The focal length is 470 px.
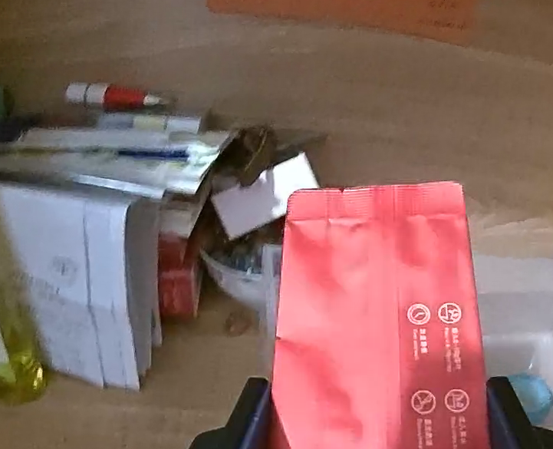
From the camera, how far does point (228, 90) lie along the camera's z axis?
1.204 feet

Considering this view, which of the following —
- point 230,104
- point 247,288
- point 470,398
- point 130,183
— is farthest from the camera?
point 230,104

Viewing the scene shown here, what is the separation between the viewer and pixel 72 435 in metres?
0.26

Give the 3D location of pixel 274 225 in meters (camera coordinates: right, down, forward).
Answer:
(-0.002, 0.000, 0.353)

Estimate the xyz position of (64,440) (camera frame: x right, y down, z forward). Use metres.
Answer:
(-0.139, 0.126, 0.251)

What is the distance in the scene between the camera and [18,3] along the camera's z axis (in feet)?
1.04

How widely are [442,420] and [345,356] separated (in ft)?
0.09

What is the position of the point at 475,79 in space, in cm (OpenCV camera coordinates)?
(16.2, -12.7, 36.2)

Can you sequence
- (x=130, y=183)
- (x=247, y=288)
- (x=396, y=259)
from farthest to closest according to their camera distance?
1. (x=247, y=288)
2. (x=130, y=183)
3. (x=396, y=259)

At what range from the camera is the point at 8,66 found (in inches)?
13.46

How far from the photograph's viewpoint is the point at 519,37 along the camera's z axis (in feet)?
1.12

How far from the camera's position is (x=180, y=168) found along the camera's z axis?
0.27 metres

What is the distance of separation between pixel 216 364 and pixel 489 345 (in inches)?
8.48

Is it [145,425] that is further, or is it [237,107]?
[237,107]

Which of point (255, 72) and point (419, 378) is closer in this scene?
point (419, 378)

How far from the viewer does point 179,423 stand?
273 mm

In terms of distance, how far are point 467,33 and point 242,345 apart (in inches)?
11.95

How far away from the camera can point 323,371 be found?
0.11 m

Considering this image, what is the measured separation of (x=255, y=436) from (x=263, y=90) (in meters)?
0.31

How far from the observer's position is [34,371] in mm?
280

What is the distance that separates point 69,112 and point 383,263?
0.33 meters

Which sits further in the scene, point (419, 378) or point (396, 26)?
point (396, 26)

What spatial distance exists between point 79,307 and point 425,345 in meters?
0.22
